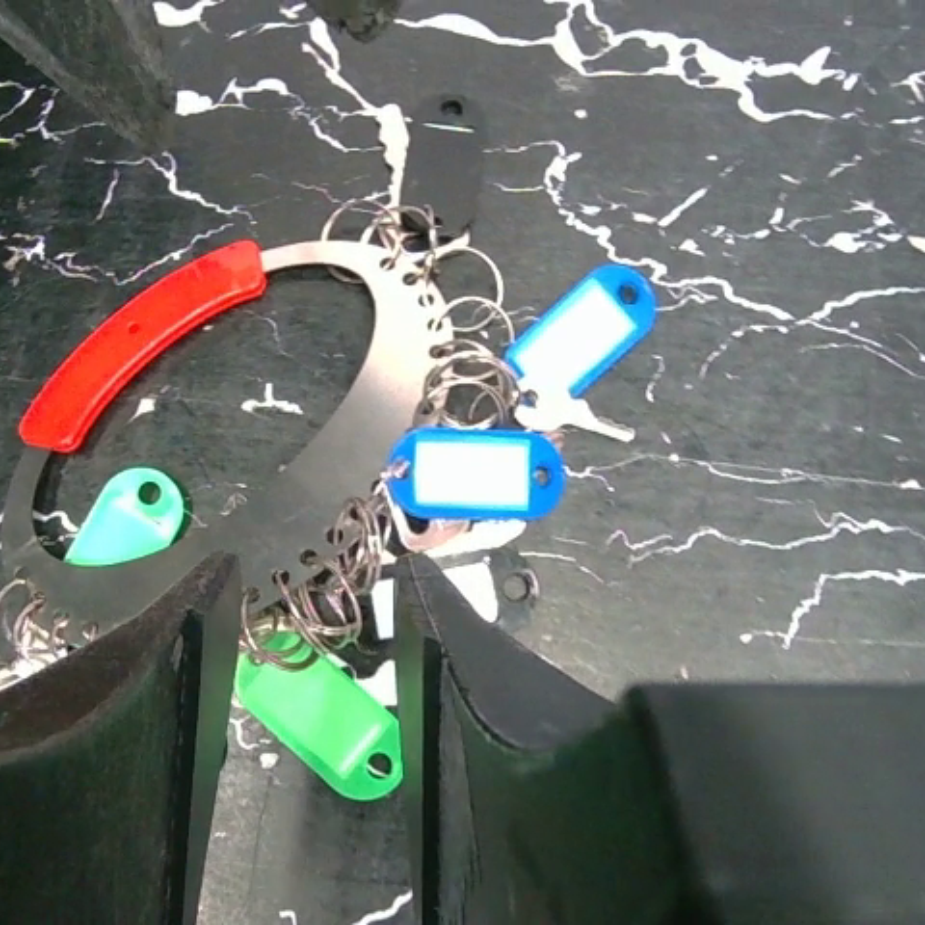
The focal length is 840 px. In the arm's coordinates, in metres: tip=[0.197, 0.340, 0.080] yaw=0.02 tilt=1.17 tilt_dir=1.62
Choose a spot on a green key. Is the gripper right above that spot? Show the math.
Green key: pixel (311, 704)
Spot straight below the gripper: (334, 612)
Error right in the image ≈ -0.006 m
Error up in the image ≈ -0.022 m
Image right, in the arm's axes = (cos(yaw), sin(yaw)) = (cos(0.02), sin(0.02)) = (1.000, 0.020)
Image up, in the arm's axes = (-sin(yaw), cos(yaw)) = (-0.020, 1.000)
Move = error right × image right + error up × image up = -0.006 × (1.000, 0.020) + (-0.022) × (-0.020, 1.000) = (-0.006, -0.022) m
New position = tip + move = (0.197, 0.340) + (-0.006, -0.022) = (0.191, 0.318) m
Length of the move = √((-0.006)² + (-0.022)²) = 0.023 m
Lined up (within 0.02 m)? 0.023 ≥ 0.02, so no
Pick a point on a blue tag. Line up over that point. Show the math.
Blue tag: pixel (465, 473)
Spot straight below the gripper: (334, 612)
Error right in the image ≈ 0.033 m
Error up in the image ≈ 0.031 m
Image right, in the arm's axes = (cos(yaw), sin(yaw)) = (cos(0.02), sin(0.02)) = (1.000, 0.020)
Image up, in the arm's axes = (-sin(yaw), cos(yaw)) = (-0.020, 1.000)
Move = error right × image right + error up × image up = 0.033 × (1.000, 0.020) + 0.031 × (-0.020, 1.000) = (0.032, 0.032) m
New position = tip + move = (0.197, 0.340) + (0.032, 0.032) = (0.229, 0.372) m
Length of the move = √(0.032² + 0.032²) = 0.045 m
Lined up before moving (within 0.02 m)? 0.045 ≥ 0.02, so no
